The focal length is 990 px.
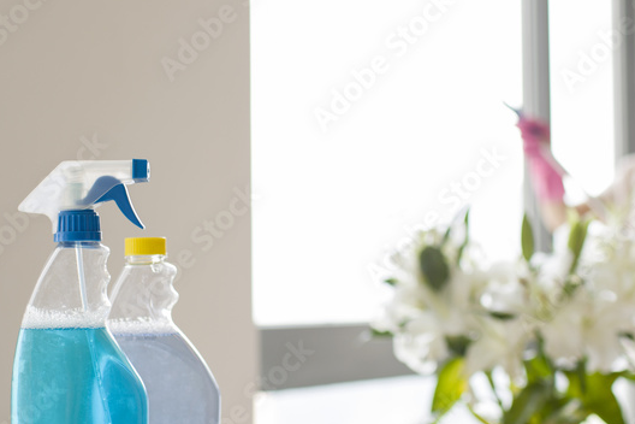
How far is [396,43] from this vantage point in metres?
2.24

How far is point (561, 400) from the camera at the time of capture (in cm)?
100

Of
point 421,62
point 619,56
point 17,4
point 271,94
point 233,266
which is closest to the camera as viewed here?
point 17,4

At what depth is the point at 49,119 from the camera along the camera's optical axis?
134cm

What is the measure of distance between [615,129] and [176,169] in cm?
214

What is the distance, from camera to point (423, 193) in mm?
2389

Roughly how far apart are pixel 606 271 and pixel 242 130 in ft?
2.61

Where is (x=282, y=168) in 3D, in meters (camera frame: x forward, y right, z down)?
(1.99, -0.07, -0.09)

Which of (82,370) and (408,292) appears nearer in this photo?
(82,370)

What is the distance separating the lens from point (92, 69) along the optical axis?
1.40 m

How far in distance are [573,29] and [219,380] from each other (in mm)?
1818

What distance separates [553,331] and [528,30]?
74.7 inches

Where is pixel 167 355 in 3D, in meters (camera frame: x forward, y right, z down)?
(0.70, -0.11, 0.10)

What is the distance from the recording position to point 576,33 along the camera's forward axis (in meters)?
2.96

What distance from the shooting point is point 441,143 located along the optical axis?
8.07 feet

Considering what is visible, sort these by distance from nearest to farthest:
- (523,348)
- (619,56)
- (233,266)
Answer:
(523,348) → (233,266) → (619,56)

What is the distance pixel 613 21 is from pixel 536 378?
251 centimetres

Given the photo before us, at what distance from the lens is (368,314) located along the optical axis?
221 cm

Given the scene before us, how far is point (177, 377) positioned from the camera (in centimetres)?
70

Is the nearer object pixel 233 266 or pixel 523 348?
pixel 523 348

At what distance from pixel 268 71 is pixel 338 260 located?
0.45 m

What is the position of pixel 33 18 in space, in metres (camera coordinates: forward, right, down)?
(1.33, -0.38, -0.26)

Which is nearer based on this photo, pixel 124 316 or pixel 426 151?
pixel 124 316
